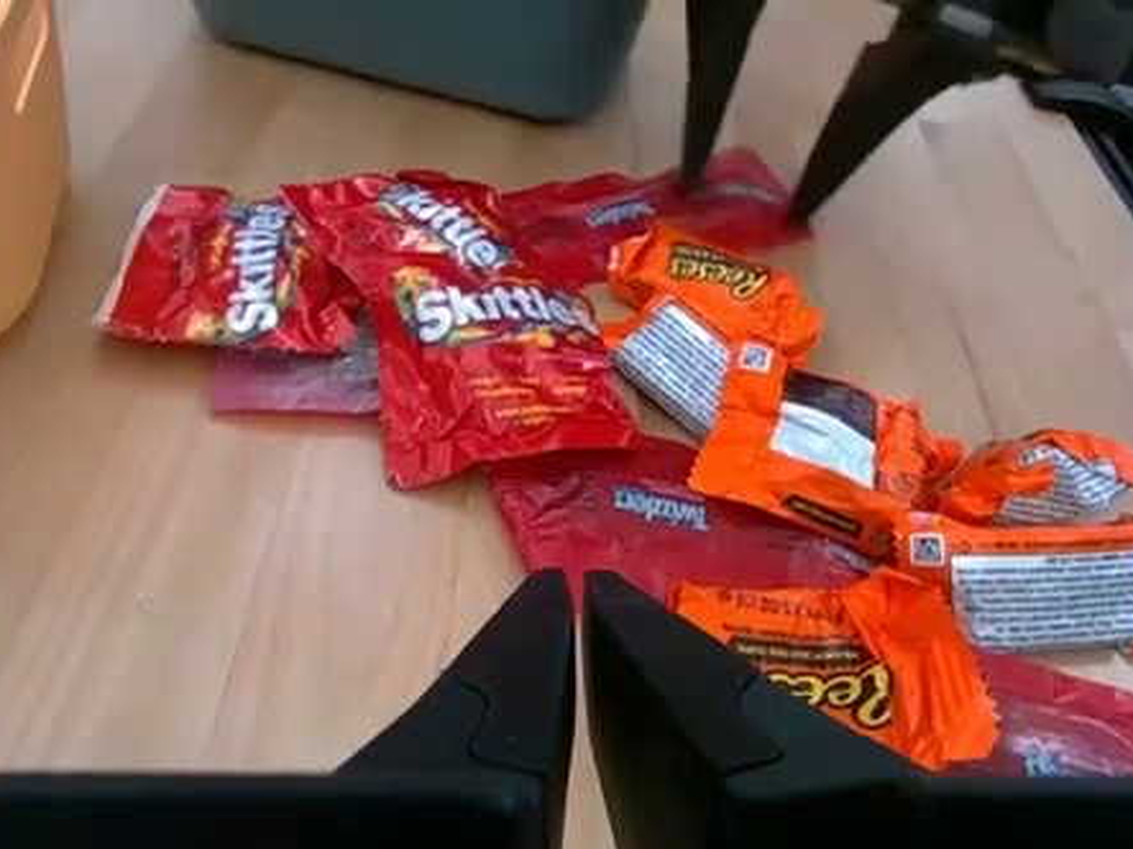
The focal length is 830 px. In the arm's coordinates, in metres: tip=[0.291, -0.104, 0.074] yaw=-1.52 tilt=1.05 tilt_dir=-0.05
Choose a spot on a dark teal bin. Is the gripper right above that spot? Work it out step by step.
Dark teal bin: pixel (520, 54)
Where the gripper would land: (489, 811)
Offset right in the image ≈ 0.002 m
Offset up in the image ≈ 0.274 m
Image right, in the arm's axes = (cos(yaw), sin(yaw)) = (cos(-1.52), sin(-1.52)) = (0.051, -0.999)
Image up, in the arm's axes = (-sin(yaw), cos(yaw)) = (0.999, 0.051)
Move = offset right * image right + offset up * image up = 0.002 * (0.051, -0.999) + 0.274 * (0.999, 0.051) = (0.274, 0.012) m
Goal = tip + move = (0.291, -0.104) + (0.274, 0.012) = (0.565, -0.092) m
Length of the move = sqrt(0.274^2 + 0.012^2) = 0.274 m
Lined up (within 0.02 m)? 0.274 >= 0.02, so no
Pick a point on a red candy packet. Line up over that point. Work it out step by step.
Red candy packet: pixel (226, 282)
Where the gripper would land: (489, 811)
Offset right in the image ≈ -0.081 m
Offset up in the image ≈ 0.137 m
Image right, in the arm's axes = (cos(yaw), sin(yaw)) = (cos(-1.52), sin(-1.52)) = (0.051, -0.999)
Image up, in the arm's axes = (-sin(yaw), cos(yaw)) = (0.999, 0.051)
Move = offset right * image right + offset up * image up = -0.081 * (0.051, -0.999) + 0.137 * (0.999, 0.051) = (0.133, 0.088) m
Goal = tip + move = (0.291, -0.104) + (0.133, 0.088) = (0.424, -0.016) m
Length of the move = sqrt(0.133^2 + 0.088^2) = 0.159 m
Lined up before the move (within 0.02 m)? 0.159 >= 0.02, so no
